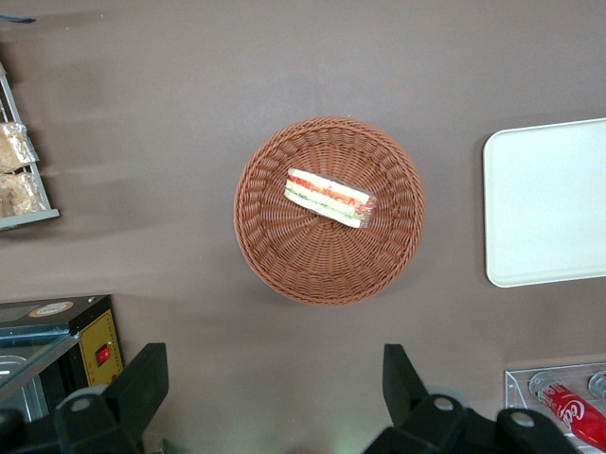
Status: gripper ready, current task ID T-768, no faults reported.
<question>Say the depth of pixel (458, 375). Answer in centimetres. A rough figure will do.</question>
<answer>67</answer>
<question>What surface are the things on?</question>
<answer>A plain grey-brown surface</answer>
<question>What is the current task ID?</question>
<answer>T-768</answer>
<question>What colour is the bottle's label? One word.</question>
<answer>Red</answer>
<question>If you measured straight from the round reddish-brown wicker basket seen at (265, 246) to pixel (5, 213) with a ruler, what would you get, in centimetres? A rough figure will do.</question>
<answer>41</answer>
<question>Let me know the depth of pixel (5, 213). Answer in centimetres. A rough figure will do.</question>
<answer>58</answer>
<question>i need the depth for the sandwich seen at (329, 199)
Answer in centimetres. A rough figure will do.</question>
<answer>51</answer>
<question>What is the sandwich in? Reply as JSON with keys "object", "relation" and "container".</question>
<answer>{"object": "sandwich", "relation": "in", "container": "wicker basket"}</answer>
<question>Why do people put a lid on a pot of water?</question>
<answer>To make it boil faster</answer>
